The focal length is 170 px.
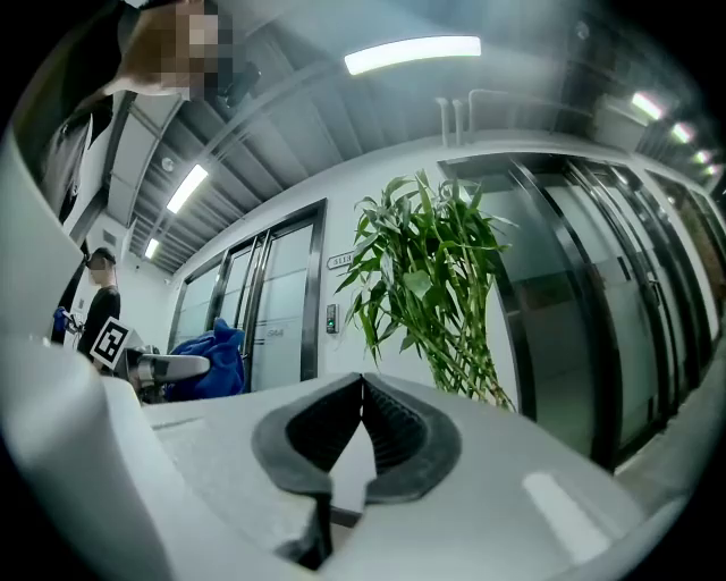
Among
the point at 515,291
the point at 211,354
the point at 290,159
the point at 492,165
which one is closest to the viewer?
the point at 211,354

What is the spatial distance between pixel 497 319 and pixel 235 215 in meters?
3.579

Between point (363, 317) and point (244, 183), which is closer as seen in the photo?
point (363, 317)

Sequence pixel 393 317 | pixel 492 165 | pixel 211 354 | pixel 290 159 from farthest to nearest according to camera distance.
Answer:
pixel 290 159 → pixel 492 165 → pixel 393 317 → pixel 211 354

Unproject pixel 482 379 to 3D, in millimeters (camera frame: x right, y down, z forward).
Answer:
(375, 286, 439)

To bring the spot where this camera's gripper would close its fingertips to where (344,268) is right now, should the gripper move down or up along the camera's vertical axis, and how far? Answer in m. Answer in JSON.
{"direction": "up", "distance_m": 0.203}

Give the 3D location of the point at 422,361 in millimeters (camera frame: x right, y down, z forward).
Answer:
(303, 373, 818)

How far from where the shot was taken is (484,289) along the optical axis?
47.0 cm

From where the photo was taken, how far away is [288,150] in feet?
5.460

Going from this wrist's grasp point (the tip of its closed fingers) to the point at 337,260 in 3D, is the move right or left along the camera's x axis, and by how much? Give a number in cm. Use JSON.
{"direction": "left", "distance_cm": 19.2}

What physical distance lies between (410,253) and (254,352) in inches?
61.23

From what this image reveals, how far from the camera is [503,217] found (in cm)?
100.1

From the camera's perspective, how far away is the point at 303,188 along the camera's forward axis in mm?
1958

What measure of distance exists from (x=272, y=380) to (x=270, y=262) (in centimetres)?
117.0

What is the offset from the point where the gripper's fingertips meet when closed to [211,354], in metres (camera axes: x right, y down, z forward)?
(-0.190, 0.032, 0.063)

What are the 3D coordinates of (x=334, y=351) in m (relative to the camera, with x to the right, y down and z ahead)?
(-0.183, 0.384, 1.013)

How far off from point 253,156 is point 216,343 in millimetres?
2571

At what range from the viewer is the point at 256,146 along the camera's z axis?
5.025 ft

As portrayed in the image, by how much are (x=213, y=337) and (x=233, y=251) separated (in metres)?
2.598

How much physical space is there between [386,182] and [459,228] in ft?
4.036

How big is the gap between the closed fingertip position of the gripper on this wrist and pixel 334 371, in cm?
98.1

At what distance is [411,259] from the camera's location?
497 millimetres

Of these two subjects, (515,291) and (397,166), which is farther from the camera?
(397,166)

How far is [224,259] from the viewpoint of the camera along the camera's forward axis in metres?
2.028

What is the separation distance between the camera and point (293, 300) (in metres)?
1.364

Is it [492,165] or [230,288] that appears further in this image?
[230,288]

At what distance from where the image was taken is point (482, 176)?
1198 millimetres
